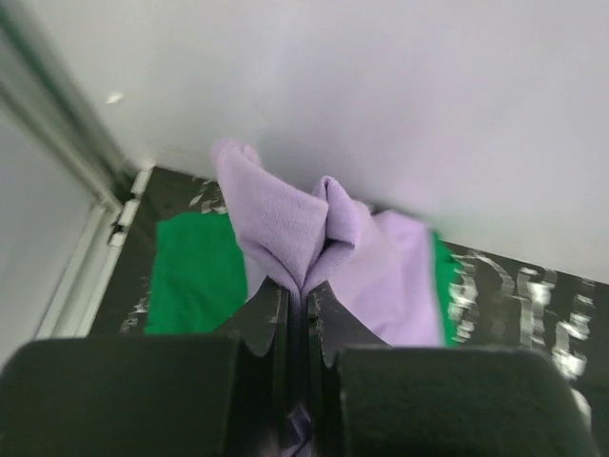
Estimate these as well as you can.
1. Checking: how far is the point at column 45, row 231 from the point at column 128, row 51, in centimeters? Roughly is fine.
About 15 cm.
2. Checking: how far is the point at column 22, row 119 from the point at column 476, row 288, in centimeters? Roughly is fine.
About 34 cm.
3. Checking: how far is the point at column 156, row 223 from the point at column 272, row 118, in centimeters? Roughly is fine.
About 14 cm.
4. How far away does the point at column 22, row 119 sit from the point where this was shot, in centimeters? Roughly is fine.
Somewhere near 20 cm.
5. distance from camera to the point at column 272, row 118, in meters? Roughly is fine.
Its depth is about 0.21 m.
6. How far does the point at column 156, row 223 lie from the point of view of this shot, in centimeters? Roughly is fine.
Depth: 29 cm.
